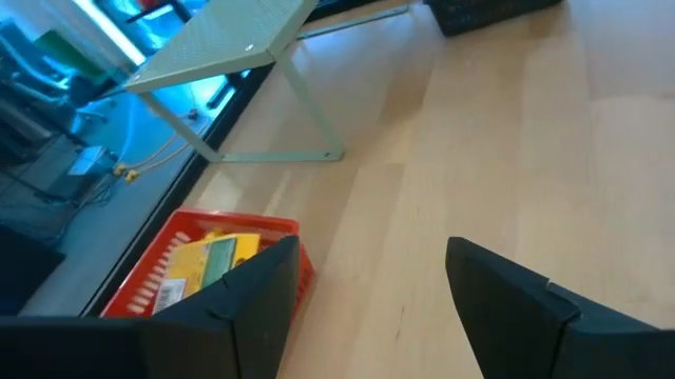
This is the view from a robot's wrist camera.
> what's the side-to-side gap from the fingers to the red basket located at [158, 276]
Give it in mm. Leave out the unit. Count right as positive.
-170
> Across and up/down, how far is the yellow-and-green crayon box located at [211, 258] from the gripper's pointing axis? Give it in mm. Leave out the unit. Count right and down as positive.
-107, 78
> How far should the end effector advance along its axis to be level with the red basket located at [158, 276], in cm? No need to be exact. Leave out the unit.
16
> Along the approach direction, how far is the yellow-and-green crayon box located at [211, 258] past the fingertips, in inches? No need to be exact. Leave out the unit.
5
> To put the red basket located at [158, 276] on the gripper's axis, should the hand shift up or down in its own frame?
down
